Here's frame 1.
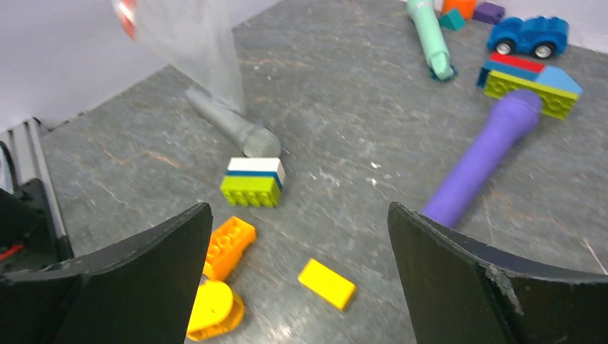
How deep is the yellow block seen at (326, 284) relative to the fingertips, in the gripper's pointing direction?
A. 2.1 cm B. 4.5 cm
A
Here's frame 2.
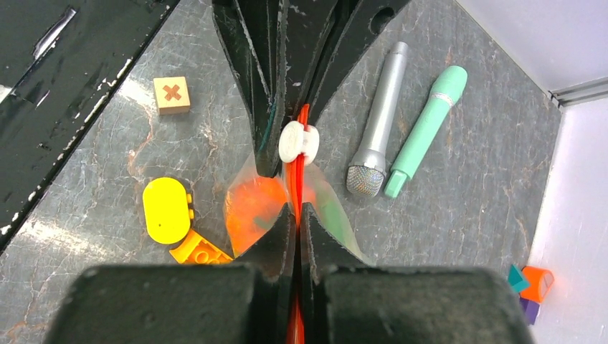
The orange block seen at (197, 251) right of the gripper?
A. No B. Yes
A
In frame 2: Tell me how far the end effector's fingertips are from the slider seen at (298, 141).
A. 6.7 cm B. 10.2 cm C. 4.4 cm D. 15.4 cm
C
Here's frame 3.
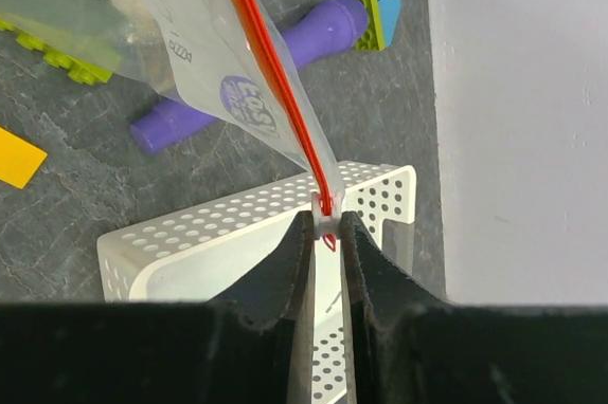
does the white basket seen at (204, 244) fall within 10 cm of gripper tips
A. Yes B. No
B
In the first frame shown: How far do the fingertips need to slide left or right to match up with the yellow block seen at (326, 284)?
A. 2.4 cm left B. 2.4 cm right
B
